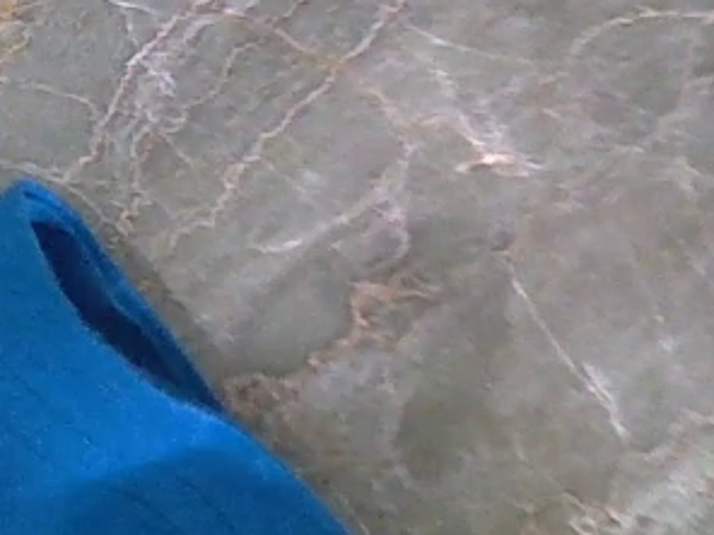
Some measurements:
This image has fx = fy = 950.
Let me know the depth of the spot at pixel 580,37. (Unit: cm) It's roughly 14.0 cm from the lens.
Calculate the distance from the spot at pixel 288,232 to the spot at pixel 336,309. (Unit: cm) approx 1.4 cm
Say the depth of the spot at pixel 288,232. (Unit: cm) Estimated at 14.2 cm.
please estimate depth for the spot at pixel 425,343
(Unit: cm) It's roughly 14.1 cm from the lens.
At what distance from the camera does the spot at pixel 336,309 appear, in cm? Somewhere near 14.2 cm.
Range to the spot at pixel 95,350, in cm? That's 13.0 cm.
